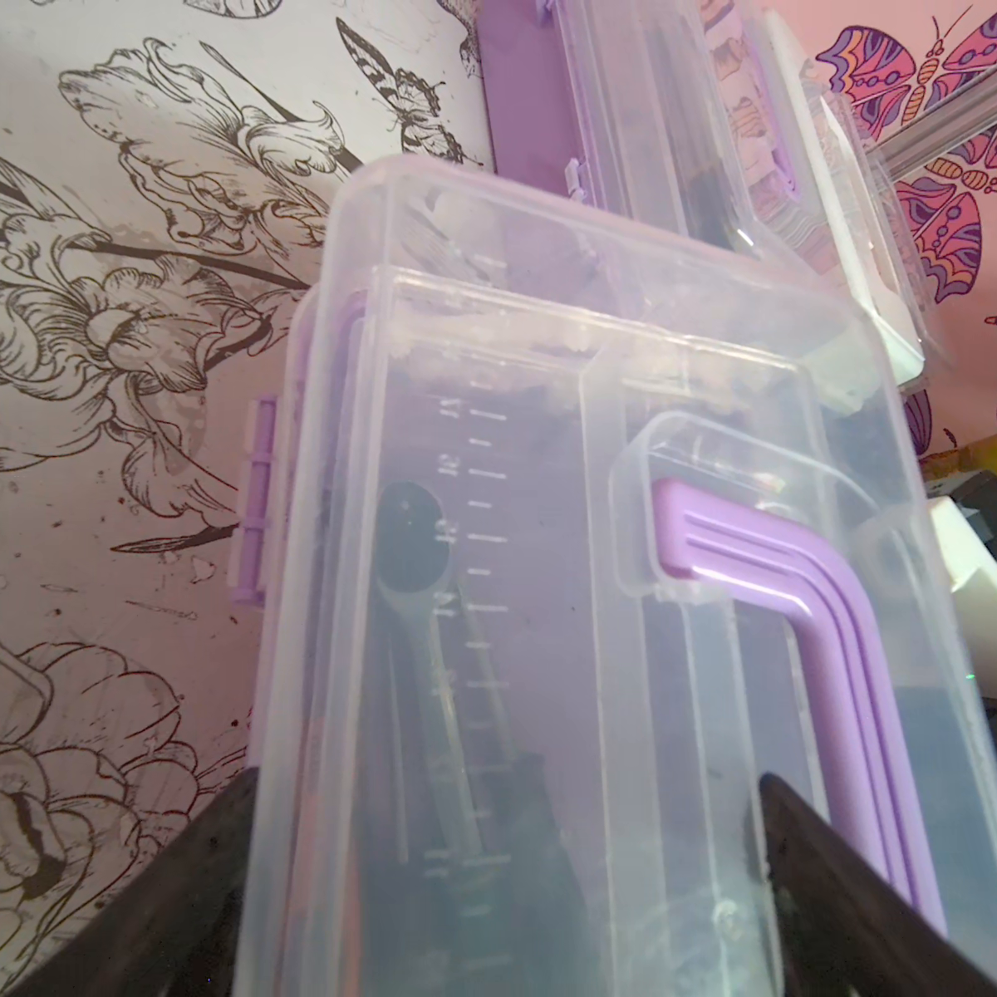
**Euclidean distance, fingertips → the purple latch at [756, 569]?**
7.2cm

